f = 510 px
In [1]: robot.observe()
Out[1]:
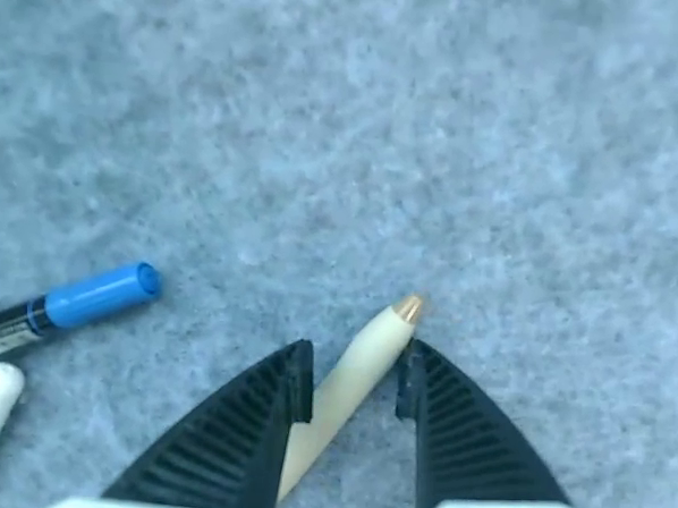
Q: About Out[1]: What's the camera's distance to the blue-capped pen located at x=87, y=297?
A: 121 mm
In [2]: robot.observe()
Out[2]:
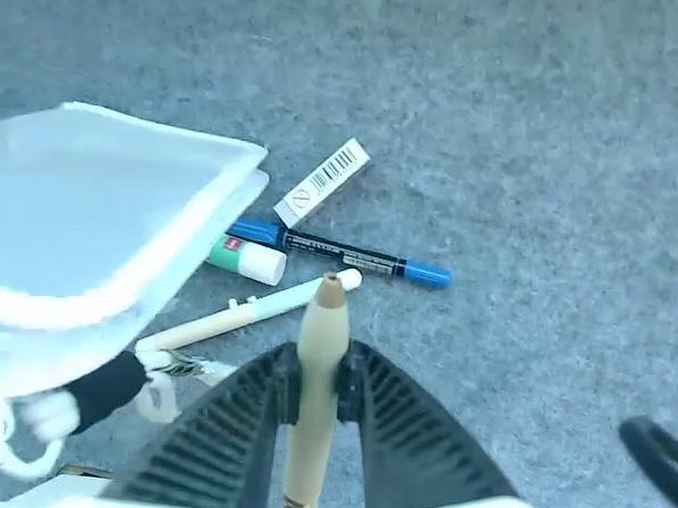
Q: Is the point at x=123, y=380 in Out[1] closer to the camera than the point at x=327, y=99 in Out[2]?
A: Yes
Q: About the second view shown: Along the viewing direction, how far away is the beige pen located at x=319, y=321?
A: 114 mm
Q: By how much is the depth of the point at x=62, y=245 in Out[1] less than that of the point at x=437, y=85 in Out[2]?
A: 161 mm
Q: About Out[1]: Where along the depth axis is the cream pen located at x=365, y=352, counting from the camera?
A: 116 mm
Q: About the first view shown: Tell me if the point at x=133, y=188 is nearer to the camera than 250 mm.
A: Yes
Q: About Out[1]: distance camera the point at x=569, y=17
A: 100 mm
